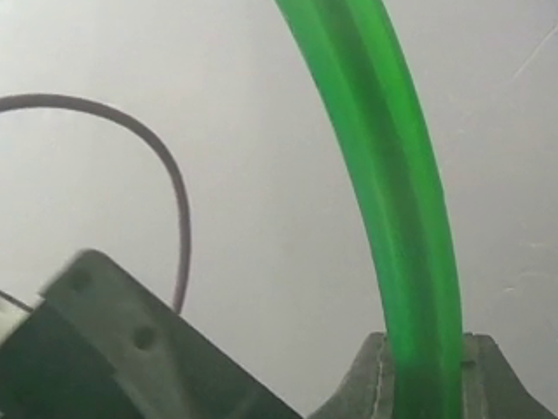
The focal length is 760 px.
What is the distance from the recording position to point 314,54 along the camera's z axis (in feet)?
0.33

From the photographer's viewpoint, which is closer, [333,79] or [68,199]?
[333,79]

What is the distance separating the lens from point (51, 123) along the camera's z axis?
2.796ft

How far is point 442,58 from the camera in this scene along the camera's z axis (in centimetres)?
75.5

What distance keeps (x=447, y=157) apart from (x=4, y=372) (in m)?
0.57

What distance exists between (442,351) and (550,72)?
2.249ft

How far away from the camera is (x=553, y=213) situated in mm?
761

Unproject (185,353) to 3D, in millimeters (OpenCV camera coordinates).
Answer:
(-29, 48, 261)

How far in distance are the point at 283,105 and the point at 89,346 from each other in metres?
0.55

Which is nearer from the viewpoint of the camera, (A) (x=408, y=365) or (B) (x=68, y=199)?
(A) (x=408, y=365)

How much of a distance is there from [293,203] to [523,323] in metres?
0.28

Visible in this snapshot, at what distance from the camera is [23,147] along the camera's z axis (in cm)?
86.4

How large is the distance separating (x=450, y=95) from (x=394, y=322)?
0.68 metres

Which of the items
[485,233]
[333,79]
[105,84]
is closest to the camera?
[333,79]

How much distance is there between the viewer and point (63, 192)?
866 mm

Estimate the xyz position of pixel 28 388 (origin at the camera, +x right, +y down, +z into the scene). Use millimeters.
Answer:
(-81, 60, 273)

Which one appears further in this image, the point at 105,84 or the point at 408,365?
the point at 105,84

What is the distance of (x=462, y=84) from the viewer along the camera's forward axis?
0.76 m

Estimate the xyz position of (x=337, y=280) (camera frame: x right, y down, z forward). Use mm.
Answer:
(65, 77, 824)

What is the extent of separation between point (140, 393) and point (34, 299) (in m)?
0.69

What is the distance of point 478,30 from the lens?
74.1cm

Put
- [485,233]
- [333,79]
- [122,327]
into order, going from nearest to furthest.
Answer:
[333,79]
[122,327]
[485,233]

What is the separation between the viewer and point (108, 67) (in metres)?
0.83
